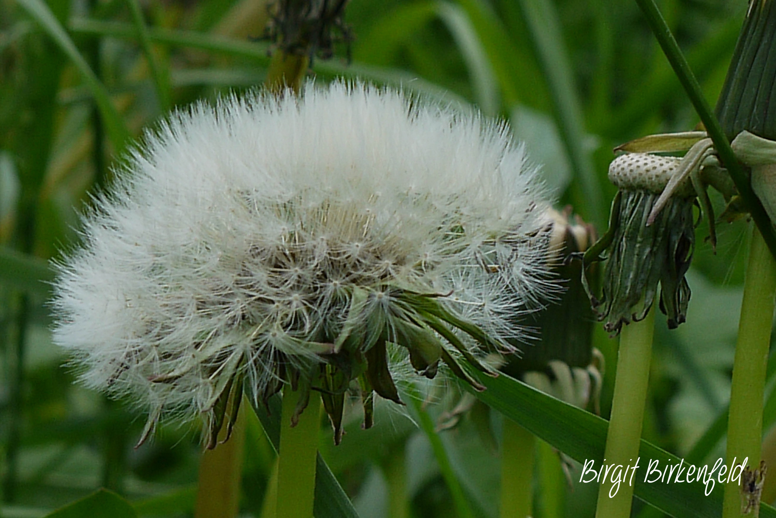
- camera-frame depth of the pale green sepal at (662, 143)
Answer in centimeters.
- Approx. 11.8 centimeters
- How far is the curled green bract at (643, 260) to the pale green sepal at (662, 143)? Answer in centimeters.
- Approx. 1.1 centimeters
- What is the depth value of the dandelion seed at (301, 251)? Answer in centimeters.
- Approx. 12.0 centimeters
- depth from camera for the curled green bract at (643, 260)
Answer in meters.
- Approx. 0.115 meters
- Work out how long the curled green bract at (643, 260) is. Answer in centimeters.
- Approx. 1.2 centimeters
